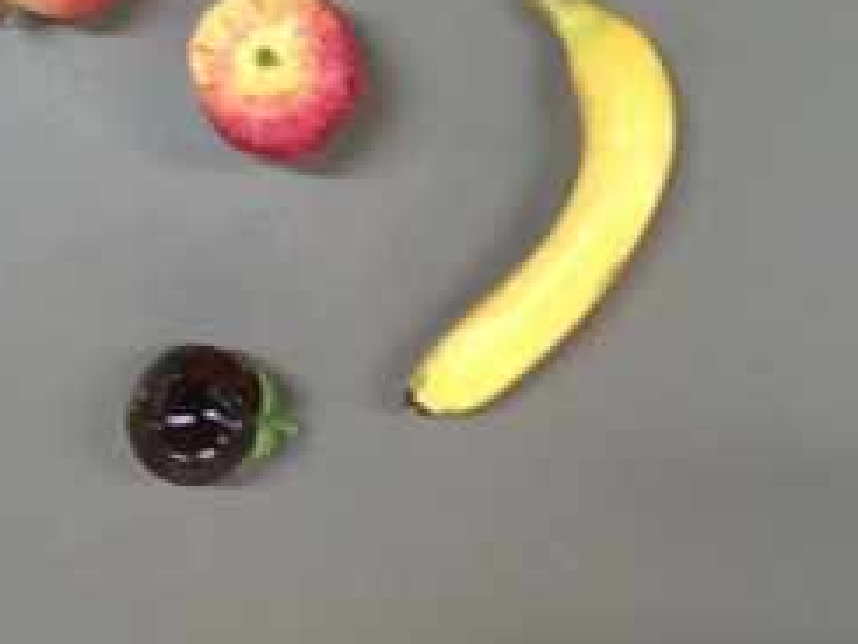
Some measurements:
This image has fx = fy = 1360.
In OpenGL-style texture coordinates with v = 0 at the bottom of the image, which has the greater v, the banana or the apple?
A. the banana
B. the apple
B.
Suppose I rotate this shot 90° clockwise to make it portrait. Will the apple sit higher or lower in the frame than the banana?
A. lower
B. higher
B.
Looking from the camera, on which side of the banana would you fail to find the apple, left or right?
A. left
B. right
B.
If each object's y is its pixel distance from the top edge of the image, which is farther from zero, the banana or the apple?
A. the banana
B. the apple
A.
